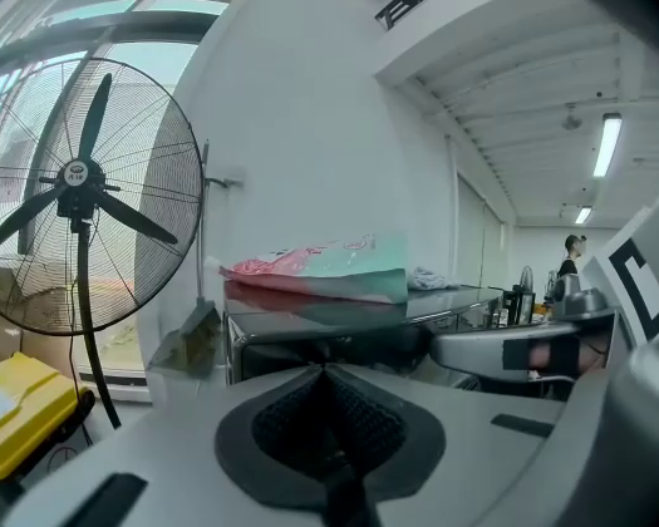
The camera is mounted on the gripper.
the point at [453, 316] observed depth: 0.158 m
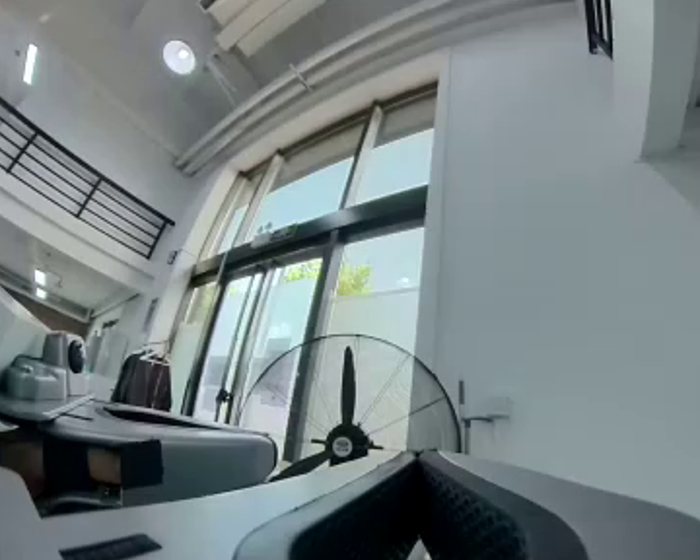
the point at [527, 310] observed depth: 0.966 m
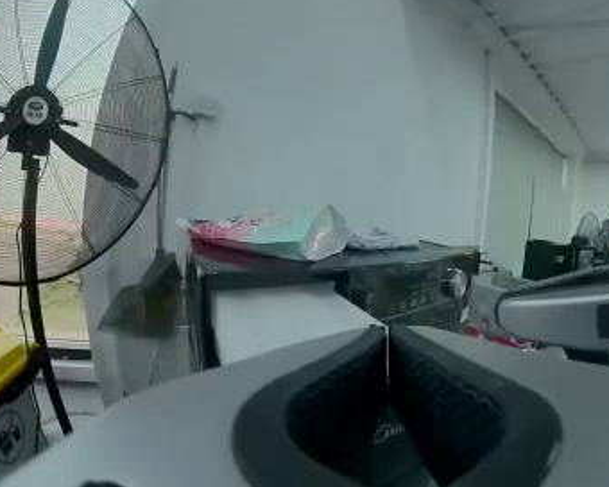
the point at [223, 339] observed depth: 0.298 m
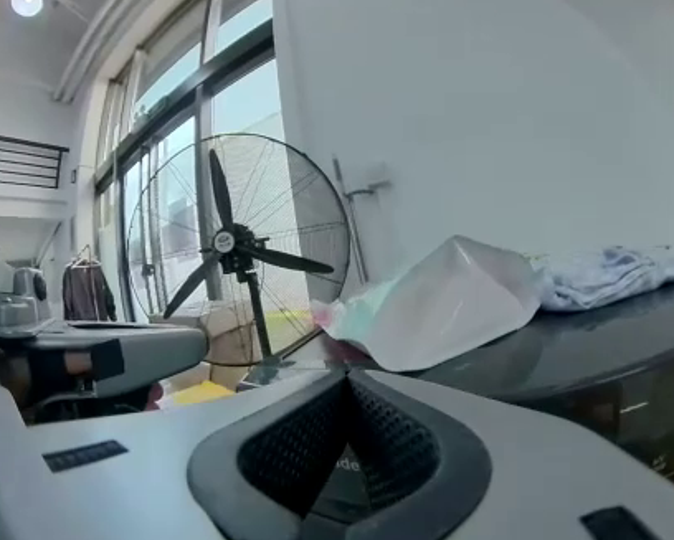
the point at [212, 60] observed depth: 1.424 m
